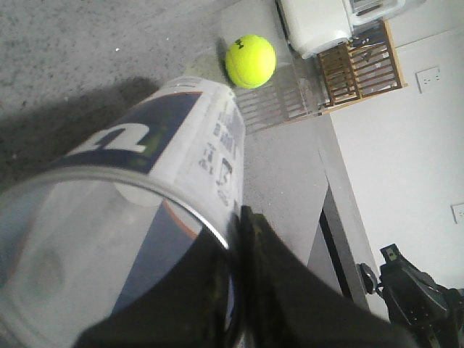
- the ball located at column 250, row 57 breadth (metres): 0.07
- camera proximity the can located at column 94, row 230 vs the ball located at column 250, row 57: can
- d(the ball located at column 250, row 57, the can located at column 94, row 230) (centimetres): 33
